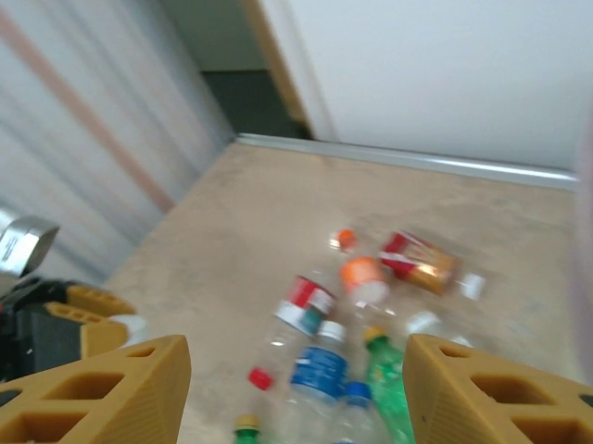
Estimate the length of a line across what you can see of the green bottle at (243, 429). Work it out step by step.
Actual span ≈ 2.9 cm
Edges: (234, 429), (258, 429)
Span in pixels = 258 - 234 = 24 px
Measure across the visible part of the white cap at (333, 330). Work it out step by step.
Actual span ≈ 3.2 cm
Edges: (320, 327), (344, 333)
Span in pixels = √((344 - 320)² + (333 - 327)²) = 25 px
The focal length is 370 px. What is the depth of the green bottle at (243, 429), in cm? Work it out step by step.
Depth = focal length · actual span / span in pixels = 370 · 2.9 / 24 = 44.7 cm
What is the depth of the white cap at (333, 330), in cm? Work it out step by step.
Depth = focal length · actual span / span in pixels = 370 · 3.2 / 25 = 47.4 cm
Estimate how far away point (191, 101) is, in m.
0.913
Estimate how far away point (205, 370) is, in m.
0.549
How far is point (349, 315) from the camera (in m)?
0.521
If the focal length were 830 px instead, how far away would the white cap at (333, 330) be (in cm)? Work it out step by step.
Depth = focal length · actual span / span in pixels = 830 · 3.2 / 25 = 106.2 cm
